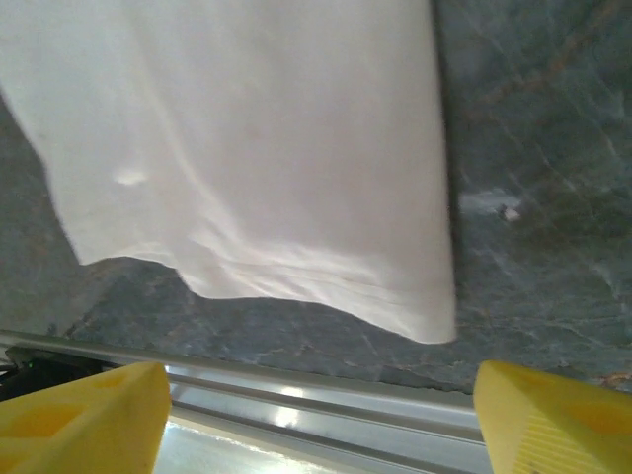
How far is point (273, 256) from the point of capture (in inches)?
5.77

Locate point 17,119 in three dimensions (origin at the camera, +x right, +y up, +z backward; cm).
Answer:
(-16.8, 6.3, -21.2)

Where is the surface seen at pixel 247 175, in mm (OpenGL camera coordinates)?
(-26, 21, -140)

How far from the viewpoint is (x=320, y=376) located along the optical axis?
19.2 cm

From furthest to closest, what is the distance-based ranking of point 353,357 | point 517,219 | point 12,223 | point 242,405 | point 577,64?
point 12,223 > point 242,405 > point 353,357 > point 517,219 > point 577,64

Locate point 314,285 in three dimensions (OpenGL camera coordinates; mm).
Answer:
(-2, -20, -149)

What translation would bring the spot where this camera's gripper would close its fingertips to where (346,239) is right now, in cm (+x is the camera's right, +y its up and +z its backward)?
(0.8, 3.3, -3.5)

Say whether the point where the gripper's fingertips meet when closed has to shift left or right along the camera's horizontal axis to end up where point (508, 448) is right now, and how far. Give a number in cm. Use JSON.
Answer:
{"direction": "right", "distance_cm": 3.9}

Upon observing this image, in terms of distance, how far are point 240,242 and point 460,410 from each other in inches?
4.44

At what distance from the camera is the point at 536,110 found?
9.7 cm

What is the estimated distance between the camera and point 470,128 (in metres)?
0.106

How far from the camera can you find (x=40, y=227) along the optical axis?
26.6cm

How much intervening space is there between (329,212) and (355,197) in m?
0.011

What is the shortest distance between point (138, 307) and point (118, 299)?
2.1 cm

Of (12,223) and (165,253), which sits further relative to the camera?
(12,223)

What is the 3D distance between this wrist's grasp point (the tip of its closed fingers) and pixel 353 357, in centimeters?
8.4

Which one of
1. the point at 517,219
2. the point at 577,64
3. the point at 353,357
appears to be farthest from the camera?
the point at 353,357

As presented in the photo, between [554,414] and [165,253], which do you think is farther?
[165,253]

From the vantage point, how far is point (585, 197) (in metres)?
0.101

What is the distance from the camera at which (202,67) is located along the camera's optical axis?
13.2 centimetres

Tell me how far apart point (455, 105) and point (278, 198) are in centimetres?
6.4

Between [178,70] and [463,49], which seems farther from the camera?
[178,70]

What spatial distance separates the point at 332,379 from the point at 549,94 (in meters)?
0.150

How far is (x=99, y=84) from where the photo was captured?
15.7 centimetres

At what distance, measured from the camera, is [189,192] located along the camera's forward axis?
0.159m

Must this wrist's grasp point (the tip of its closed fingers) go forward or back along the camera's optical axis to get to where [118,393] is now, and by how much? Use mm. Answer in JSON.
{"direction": "back", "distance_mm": 19}
